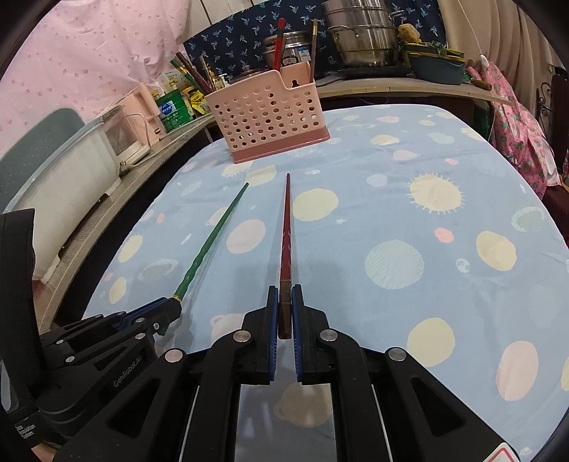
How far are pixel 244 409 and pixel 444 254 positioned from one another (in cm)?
19.6

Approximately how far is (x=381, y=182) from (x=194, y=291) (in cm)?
23.8

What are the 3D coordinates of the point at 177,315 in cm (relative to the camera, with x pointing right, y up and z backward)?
(-9.3, -6.5, -16.4)

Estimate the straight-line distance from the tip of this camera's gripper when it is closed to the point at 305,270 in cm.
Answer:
6.0

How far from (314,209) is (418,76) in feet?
2.606

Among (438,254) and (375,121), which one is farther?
(375,121)

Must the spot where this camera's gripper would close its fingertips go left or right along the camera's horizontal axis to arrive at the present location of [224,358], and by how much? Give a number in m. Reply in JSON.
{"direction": "left", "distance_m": 0.021}

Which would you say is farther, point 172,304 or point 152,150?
point 152,150

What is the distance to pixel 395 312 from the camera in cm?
13.6

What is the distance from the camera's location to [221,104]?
1.034 ft

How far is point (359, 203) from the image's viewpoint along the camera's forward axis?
0.221 m

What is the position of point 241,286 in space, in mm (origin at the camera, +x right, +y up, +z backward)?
(-40, -43, -195)

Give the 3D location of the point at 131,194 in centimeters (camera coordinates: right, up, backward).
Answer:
(-32.8, 9.5, -37.6)

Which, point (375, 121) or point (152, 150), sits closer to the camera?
point (375, 121)

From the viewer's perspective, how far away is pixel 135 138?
57.3 cm

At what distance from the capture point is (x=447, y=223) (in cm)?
16.7

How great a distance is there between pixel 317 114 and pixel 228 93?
0.506 feet

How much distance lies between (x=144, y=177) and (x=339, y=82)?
701 millimetres

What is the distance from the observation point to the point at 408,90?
18.22 inches

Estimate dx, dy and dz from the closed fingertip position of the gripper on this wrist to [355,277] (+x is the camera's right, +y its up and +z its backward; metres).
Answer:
(0.053, 0.006, -0.038)

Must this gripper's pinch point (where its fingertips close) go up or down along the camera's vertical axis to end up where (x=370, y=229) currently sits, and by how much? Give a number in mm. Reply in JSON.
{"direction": "up", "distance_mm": 46}

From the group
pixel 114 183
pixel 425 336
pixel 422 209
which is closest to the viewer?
pixel 425 336

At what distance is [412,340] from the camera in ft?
0.388

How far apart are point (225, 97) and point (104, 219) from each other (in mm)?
317

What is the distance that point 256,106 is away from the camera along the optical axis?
0.315 m

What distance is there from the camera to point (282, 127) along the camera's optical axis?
0.343 metres

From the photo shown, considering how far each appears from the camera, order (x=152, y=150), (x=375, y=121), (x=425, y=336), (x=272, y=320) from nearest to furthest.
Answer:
(x=272, y=320)
(x=425, y=336)
(x=375, y=121)
(x=152, y=150)
